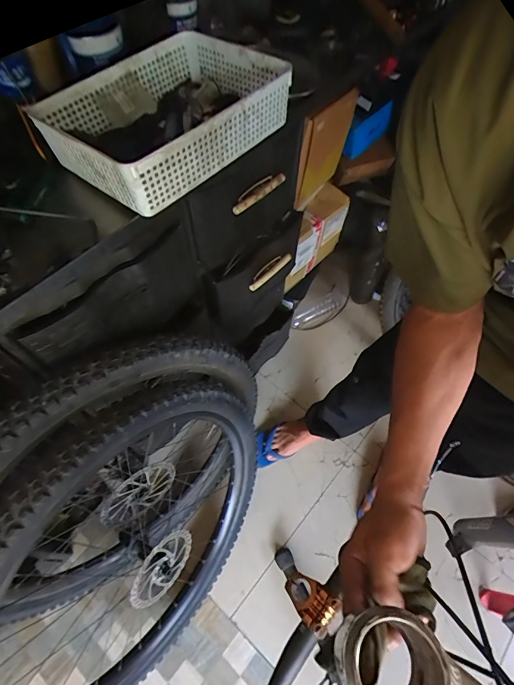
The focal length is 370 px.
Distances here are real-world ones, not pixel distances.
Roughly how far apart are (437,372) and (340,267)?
1.150 meters

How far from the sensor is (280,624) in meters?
1.022

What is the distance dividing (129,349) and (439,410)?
1.531 ft

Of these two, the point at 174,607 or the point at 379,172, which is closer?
the point at 174,607

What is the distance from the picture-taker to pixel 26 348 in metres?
0.532

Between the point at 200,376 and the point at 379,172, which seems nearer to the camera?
the point at 200,376

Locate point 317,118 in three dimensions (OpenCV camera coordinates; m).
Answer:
(0.134, -0.496, 0.827)

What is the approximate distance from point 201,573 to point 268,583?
202 mm

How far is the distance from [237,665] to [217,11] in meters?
1.556

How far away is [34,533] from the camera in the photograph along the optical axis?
1.681 feet

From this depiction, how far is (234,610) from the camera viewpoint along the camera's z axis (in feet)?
3.355

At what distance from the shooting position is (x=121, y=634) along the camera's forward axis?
0.970m

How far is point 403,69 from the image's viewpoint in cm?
108.0

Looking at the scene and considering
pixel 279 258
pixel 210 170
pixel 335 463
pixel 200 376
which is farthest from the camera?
pixel 335 463

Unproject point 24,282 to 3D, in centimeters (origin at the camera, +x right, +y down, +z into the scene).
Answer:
(-31.0, -8.0, 49.7)

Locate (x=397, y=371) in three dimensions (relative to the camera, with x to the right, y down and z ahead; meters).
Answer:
(0.165, 0.035, 0.439)

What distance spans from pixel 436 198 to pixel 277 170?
0.542m

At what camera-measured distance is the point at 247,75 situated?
2.038ft

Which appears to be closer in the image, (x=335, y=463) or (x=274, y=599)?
(x=274, y=599)

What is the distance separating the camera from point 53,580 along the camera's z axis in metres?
0.854

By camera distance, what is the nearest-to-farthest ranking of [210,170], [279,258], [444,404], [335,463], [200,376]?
[444,404] < [210,170] < [200,376] < [279,258] < [335,463]

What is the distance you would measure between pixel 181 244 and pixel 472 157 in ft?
1.630

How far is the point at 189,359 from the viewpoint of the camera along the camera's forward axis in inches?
27.89
